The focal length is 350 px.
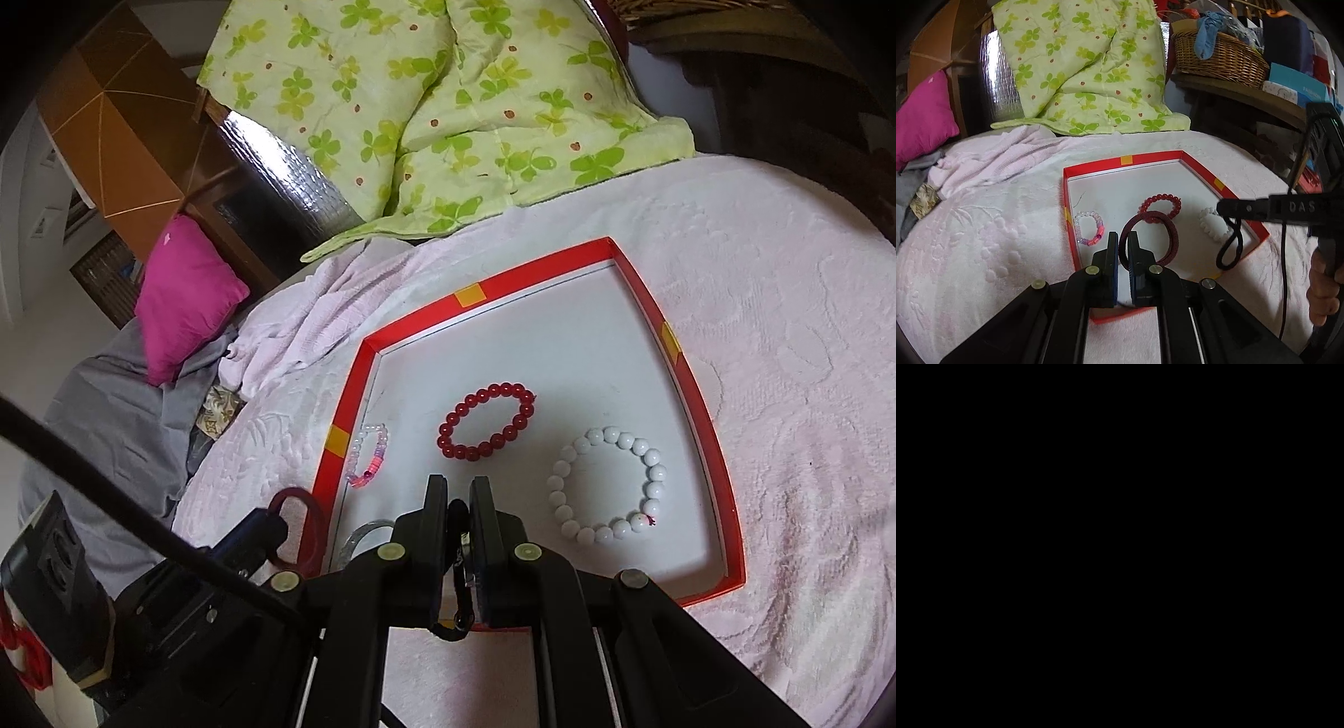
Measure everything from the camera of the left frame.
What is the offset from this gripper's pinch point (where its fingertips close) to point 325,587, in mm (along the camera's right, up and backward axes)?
(-32, -10, 60)

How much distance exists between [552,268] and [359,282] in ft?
1.08

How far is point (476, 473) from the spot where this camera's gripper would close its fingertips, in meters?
0.09

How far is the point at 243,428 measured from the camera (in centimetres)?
51.1

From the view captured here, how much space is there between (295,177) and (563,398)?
99.8 centimetres

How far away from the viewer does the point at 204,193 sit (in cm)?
63.6

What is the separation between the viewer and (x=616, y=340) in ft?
0.72

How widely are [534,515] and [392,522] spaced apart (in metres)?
0.10

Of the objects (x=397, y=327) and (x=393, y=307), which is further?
(x=393, y=307)

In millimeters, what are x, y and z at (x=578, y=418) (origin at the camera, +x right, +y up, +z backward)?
(76, -15, -201)

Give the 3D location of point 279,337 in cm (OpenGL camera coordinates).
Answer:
(-29.7, 9.9, -52.8)

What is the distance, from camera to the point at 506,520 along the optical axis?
0.318ft

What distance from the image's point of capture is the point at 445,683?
0.468 ft

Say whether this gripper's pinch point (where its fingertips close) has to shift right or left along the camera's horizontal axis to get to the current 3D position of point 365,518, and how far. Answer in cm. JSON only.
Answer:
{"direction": "left", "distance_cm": 6.8}

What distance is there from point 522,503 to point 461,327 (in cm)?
18.3

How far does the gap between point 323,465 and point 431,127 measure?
0.69 meters

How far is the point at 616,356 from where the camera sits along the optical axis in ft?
0.70

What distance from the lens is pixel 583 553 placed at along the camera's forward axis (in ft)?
0.50

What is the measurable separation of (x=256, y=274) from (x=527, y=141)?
2.442 feet

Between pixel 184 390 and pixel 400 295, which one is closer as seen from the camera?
pixel 400 295

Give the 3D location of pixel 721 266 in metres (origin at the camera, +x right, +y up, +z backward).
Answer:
(0.225, 0.108, -0.210)

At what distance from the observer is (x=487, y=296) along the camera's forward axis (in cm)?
30.8

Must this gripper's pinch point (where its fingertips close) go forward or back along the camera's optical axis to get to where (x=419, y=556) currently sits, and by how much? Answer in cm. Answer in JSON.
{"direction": "back", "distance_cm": 5.0}

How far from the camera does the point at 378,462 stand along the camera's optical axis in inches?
10.51

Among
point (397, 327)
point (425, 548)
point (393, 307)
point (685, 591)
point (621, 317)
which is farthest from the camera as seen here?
point (393, 307)

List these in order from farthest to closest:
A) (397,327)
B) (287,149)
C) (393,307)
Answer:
(287,149) > (393,307) > (397,327)

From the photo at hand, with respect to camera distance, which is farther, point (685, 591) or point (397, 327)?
point (397, 327)
